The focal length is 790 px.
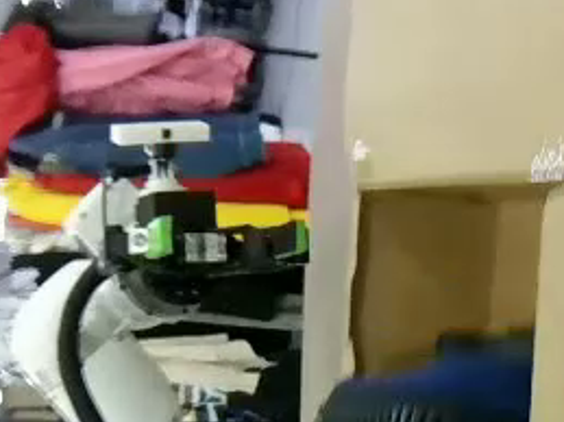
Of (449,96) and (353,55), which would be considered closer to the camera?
(449,96)

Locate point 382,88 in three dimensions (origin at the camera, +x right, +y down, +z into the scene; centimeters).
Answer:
(4.9, -6.2, 39.2)

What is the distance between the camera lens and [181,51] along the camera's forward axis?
1.964m

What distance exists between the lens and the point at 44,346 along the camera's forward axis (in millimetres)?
625

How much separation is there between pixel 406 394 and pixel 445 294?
0.180m

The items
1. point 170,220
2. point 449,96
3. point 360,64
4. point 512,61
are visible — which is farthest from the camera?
point 170,220

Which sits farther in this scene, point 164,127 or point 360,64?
point 164,127

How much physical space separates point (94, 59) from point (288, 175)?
1.904 feet

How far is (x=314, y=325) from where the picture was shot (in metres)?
0.889

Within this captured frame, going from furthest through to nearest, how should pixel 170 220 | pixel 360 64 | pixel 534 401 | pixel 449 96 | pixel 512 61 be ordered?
pixel 170 220
pixel 360 64
pixel 449 96
pixel 512 61
pixel 534 401

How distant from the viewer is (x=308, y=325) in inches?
36.24

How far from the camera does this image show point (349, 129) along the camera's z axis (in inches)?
17.43

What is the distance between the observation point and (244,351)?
75.86 inches

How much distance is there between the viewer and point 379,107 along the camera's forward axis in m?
0.396

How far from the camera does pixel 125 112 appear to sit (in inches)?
77.63

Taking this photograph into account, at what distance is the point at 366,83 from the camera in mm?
417

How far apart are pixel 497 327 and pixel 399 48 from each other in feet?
0.572

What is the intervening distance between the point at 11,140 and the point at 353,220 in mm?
1620

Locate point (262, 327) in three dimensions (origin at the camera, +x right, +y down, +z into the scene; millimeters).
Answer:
(-51, 289, 1967)

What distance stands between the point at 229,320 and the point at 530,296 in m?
1.554

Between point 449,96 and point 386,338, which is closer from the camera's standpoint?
point 449,96

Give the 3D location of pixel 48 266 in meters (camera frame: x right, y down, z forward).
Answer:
(-0.573, 0.120, 1.885)

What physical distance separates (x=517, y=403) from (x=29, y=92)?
71.69 inches
